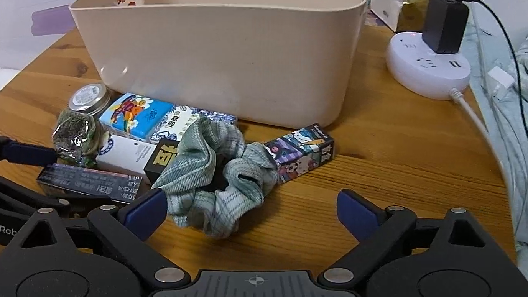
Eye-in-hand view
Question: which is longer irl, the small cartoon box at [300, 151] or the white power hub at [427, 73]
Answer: white power hub

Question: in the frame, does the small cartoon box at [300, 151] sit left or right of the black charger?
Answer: left

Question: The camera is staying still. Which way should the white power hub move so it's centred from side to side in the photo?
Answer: left

